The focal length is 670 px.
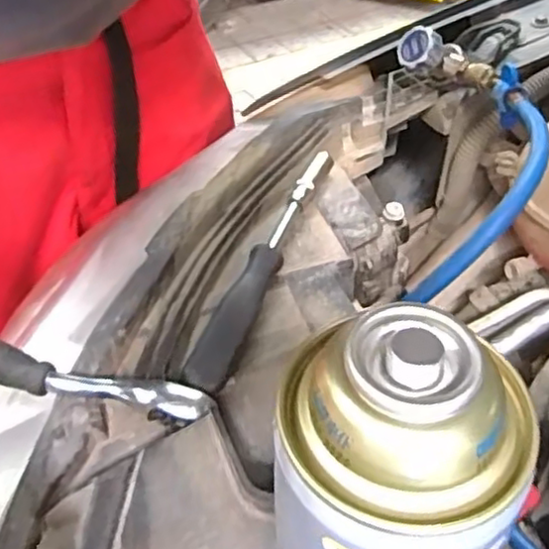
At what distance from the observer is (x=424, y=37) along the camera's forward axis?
1.486 ft

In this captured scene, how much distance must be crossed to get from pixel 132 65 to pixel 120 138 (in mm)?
58

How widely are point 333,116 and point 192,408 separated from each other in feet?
0.819

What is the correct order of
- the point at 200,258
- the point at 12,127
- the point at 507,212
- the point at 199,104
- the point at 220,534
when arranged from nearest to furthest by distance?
the point at 220,534 → the point at 507,212 → the point at 200,258 → the point at 12,127 → the point at 199,104

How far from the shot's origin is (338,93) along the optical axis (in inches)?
21.22

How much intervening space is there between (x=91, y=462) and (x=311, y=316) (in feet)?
0.459

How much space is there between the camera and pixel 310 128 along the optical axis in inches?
18.69

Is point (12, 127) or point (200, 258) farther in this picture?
point (12, 127)

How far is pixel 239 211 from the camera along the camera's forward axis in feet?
1.401

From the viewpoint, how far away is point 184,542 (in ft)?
0.949

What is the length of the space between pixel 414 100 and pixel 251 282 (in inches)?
8.56

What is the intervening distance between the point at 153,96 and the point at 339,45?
2.227m

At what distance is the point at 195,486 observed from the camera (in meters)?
0.304

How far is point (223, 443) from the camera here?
12.45 inches

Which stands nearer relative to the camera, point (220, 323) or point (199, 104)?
point (220, 323)

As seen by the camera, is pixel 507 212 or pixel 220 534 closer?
pixel 220 534

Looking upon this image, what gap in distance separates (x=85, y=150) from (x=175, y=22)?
127 mm

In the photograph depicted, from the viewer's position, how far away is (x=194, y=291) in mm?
389

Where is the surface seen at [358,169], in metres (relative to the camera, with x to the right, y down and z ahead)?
(0.061, -0.077, 0.475)

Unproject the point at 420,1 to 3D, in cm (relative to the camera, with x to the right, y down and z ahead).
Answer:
(61.3, -115.1, 268.8)

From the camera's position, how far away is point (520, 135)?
0.518m

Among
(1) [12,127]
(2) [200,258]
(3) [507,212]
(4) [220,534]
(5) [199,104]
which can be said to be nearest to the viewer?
(4) [220,534]

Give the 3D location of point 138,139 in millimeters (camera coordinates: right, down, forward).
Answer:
(-109, -111, 535)
